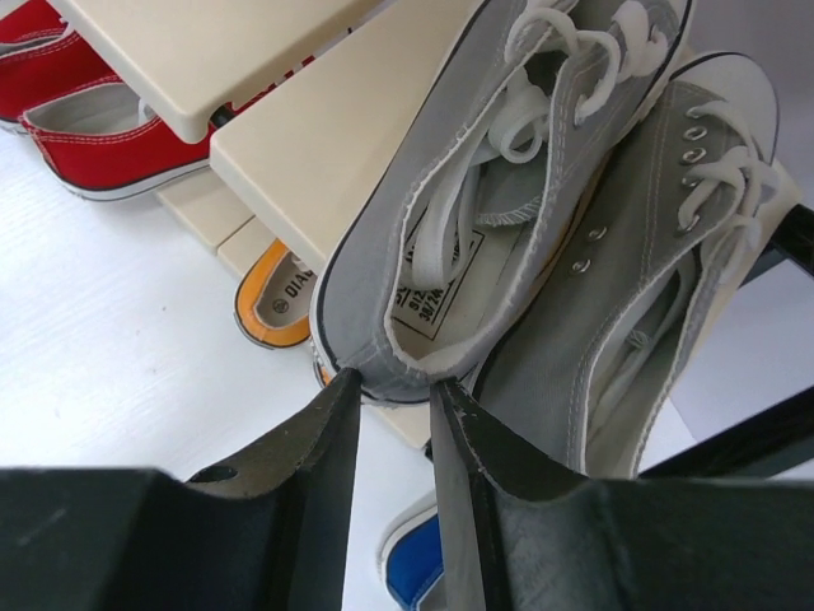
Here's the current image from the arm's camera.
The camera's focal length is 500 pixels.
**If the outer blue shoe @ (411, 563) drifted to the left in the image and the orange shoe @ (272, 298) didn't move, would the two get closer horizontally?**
yes

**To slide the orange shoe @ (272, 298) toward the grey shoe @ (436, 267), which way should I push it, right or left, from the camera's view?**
right

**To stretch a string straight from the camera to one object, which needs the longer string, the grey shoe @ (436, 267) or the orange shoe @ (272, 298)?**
the orange shoe

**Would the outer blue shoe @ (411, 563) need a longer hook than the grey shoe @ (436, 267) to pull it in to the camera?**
yes

